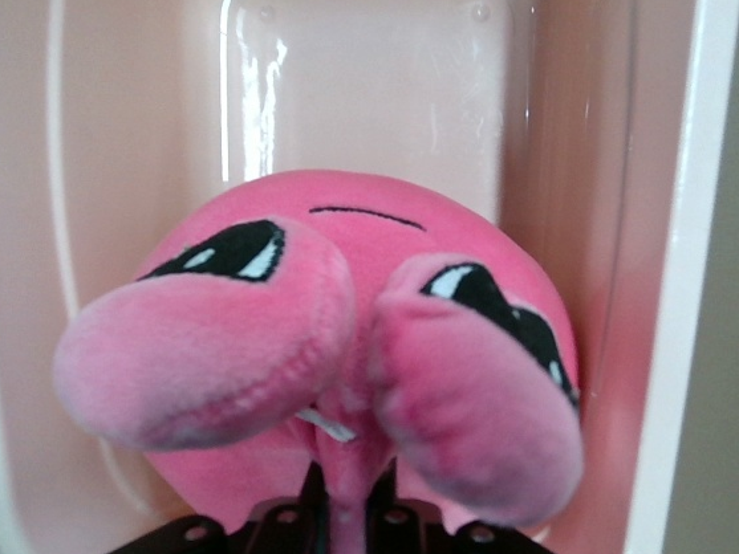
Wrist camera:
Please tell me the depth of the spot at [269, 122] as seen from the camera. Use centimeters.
28.0 centimeters
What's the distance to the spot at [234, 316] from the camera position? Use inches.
4.2 inches
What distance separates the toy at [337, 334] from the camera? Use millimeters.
112 millimeters
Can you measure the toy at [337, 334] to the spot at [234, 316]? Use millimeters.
22 millimeters
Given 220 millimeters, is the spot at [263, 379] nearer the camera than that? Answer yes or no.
Yes
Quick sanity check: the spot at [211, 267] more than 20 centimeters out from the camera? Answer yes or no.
No
